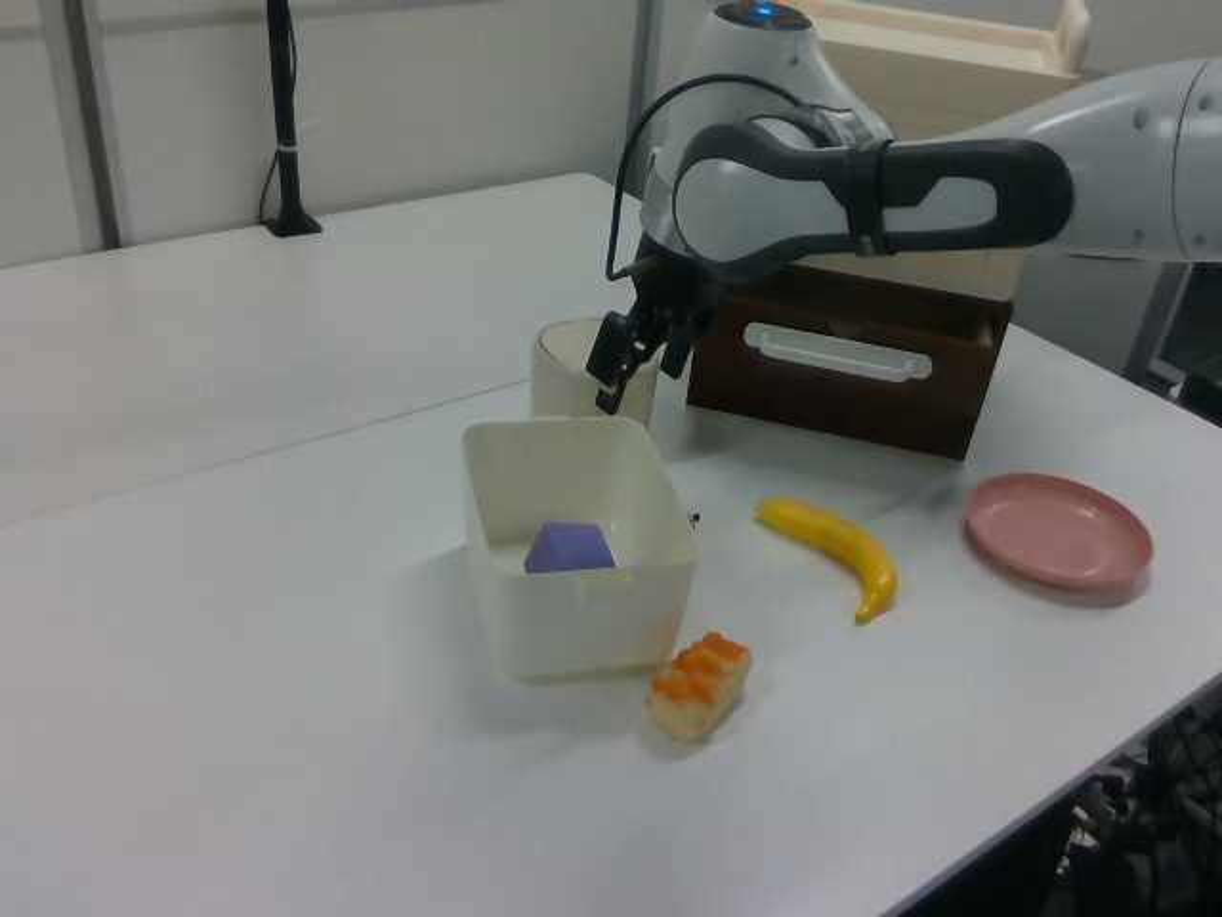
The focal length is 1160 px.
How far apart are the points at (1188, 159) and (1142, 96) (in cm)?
4.6
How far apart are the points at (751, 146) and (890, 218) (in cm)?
10.2
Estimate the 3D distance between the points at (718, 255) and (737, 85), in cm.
13.5
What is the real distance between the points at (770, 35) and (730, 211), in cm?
14.3
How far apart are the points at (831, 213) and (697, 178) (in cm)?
9.2
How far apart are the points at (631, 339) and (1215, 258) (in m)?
0.433
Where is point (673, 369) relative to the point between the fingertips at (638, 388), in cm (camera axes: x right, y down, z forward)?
3.2, -1.9, 2.3
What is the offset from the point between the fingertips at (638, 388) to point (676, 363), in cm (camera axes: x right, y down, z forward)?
3.5, -2.4, 1.7
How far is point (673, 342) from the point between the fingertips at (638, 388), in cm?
5.3
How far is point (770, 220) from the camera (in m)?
0.722
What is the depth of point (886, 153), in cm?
67.5
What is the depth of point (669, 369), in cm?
106.4
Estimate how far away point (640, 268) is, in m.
0.931
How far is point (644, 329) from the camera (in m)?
0.949
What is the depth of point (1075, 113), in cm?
63.6
